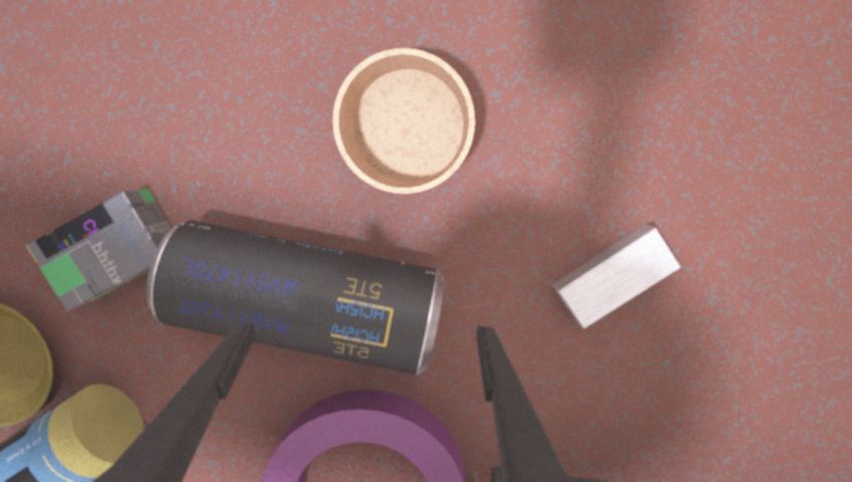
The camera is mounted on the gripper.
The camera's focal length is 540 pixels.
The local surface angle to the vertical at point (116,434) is 0 deg.
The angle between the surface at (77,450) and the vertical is 87 deg.
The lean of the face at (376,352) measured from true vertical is 62 deg.
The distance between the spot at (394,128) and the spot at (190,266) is 11.7 cm.
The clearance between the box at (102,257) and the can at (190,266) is 0.6 cm.
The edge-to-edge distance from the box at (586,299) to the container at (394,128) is 8.3 cm.
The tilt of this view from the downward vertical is 9 deg.
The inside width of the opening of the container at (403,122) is 5.8 cm.
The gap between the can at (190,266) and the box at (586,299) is 5.9 cm.
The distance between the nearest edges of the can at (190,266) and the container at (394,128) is 3.5 cm.
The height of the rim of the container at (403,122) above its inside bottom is 3.4 cm.
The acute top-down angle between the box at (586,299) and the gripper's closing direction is 36 deg.
